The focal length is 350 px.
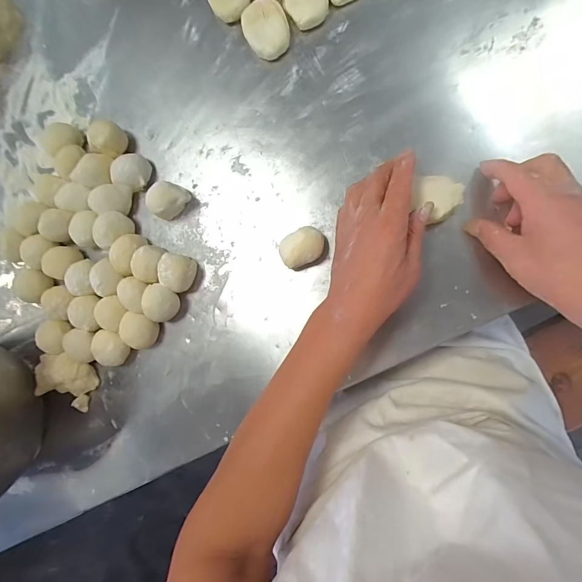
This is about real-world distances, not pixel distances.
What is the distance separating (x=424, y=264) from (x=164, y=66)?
0.371m

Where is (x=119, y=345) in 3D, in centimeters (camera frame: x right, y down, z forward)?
(-19.5, 6.2, 39.9)

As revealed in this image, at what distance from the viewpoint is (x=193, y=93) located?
0.404 metres

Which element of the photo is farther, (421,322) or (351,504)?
(421,322)

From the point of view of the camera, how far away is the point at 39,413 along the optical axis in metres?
0.425

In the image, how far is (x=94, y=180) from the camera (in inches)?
15.73

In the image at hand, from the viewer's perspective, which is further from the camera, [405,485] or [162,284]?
[162,284]

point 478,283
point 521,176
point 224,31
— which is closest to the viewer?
point 521,176

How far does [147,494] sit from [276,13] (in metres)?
0.583

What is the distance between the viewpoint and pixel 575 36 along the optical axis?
0.331 m

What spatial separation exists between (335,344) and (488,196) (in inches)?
8.60

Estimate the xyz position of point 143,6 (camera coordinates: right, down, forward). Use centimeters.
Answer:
(-17.4, -33.6, 41.5)

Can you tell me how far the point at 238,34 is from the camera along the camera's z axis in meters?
0.394

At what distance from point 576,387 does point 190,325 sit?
0.535m

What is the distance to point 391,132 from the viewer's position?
14.57 inches

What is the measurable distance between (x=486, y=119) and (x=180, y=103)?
1.090ft

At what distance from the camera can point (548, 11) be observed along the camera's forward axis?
0.334 meters

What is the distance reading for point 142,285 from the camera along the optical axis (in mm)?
392

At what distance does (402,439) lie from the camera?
1.006 ft

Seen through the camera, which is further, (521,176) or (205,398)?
(205,398)

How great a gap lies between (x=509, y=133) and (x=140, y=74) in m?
0.412

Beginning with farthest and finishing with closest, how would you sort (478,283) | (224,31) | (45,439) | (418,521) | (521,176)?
1. (45,439)
2. (224,31)
3. (478,283)
4. (521,176)
5. (418,521)

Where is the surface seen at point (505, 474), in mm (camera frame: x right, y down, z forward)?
(148, 127, 243)
